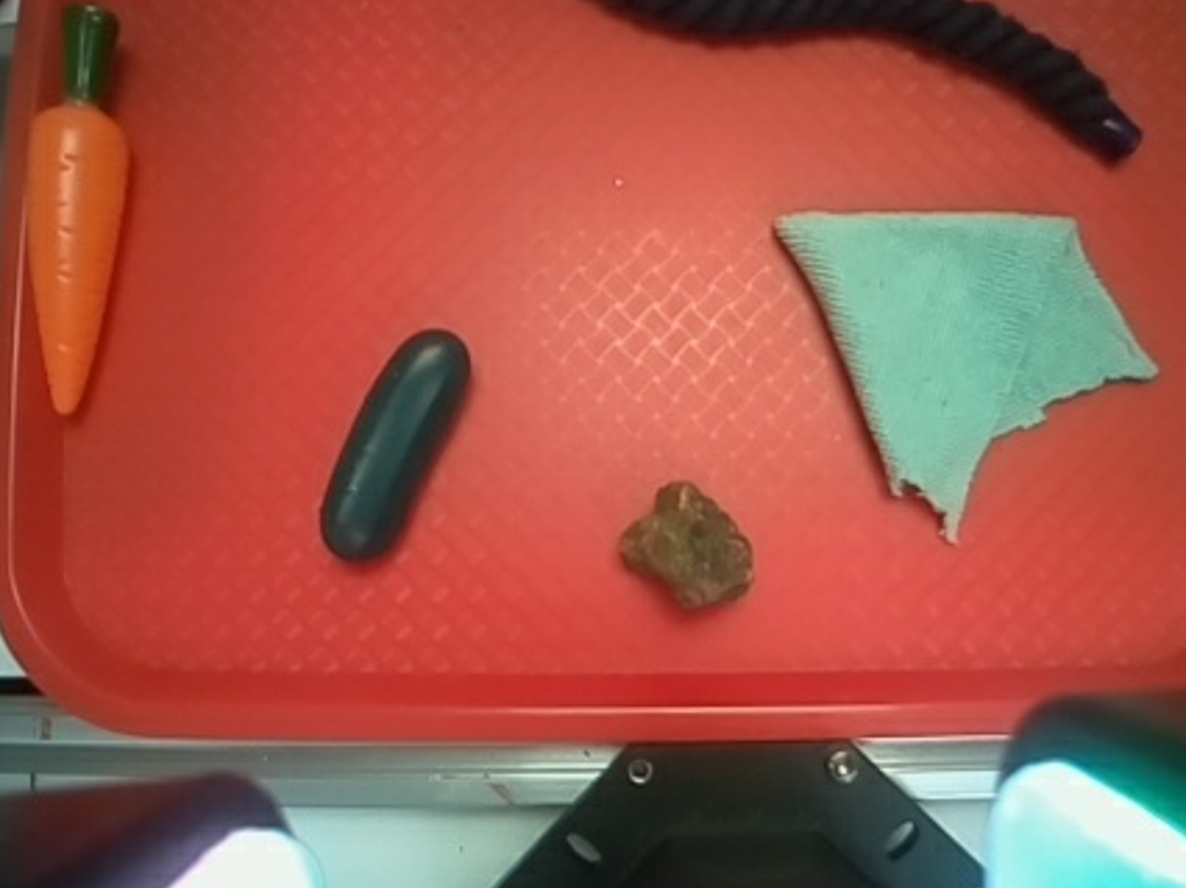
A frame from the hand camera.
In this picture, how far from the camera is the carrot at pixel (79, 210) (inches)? about 10.5in
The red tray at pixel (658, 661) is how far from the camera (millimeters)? about 283mm
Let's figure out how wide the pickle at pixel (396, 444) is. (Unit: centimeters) about 2.5cm
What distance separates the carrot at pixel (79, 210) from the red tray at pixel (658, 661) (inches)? about 8.8in
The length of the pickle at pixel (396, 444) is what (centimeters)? about 7.4cm
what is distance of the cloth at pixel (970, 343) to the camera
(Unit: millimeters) about 287mm
